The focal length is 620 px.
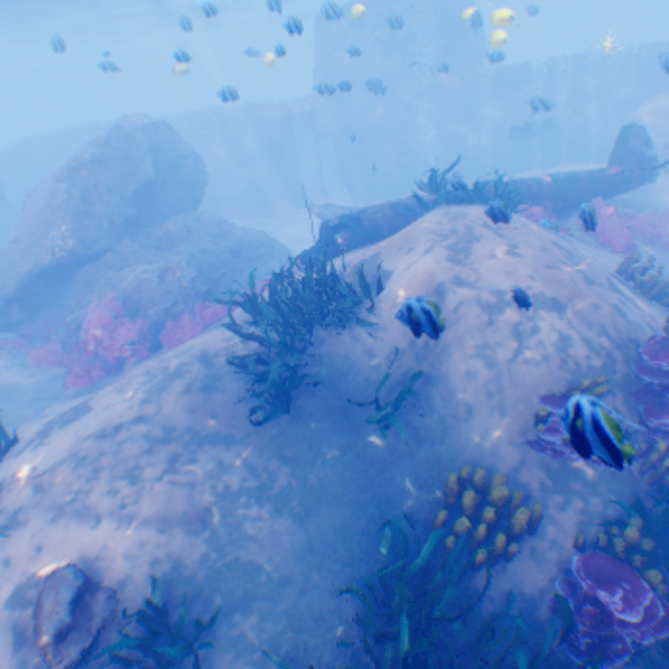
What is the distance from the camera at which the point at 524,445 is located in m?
8.91

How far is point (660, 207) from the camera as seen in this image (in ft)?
62.6

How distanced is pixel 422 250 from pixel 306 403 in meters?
3.30

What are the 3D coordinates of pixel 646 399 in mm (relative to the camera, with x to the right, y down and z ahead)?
(4614, 900, 9341)

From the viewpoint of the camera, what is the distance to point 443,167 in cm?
3283

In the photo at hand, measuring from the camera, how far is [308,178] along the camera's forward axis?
41385 mm

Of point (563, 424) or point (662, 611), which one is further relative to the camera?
point (662, 611)

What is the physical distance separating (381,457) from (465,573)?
194 centimetres

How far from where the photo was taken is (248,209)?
32990mm

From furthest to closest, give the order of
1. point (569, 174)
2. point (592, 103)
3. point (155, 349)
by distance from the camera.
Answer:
1. point (592, 103)
2. point (569, 174)
3. point (155, 349)

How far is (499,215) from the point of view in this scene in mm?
10438

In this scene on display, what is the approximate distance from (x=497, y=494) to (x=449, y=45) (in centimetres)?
3183

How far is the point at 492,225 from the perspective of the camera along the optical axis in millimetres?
11104

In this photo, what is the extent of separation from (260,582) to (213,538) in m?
0.87

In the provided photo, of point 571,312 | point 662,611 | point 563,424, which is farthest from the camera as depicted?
point 571,312

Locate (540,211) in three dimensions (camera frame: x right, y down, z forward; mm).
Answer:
(5150, -3135, 15255)

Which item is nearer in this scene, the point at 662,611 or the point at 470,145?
the point at 662,611

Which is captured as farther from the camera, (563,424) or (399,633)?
(399,633)

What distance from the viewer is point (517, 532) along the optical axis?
309 inches

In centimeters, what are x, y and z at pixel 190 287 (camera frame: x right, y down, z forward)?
(-372, -130, 1594)

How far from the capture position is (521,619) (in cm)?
679

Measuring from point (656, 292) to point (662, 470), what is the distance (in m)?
5.31

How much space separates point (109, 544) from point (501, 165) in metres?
29.4
